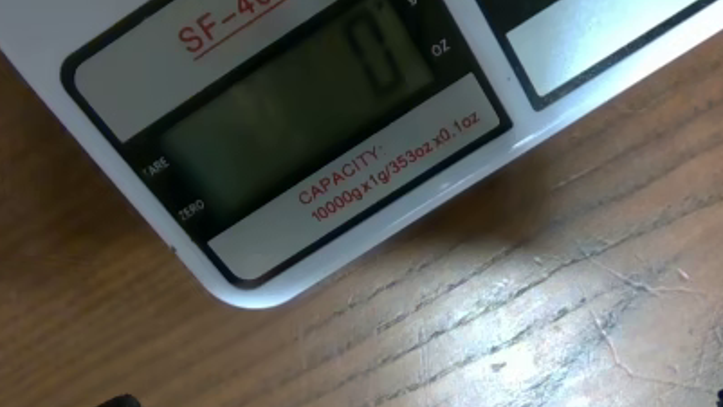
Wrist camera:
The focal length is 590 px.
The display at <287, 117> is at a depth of 11.5 cm.
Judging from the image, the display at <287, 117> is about 5.2 cm long.
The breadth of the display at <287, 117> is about 2.2 cm.
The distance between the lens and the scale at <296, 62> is 11.2 cm.
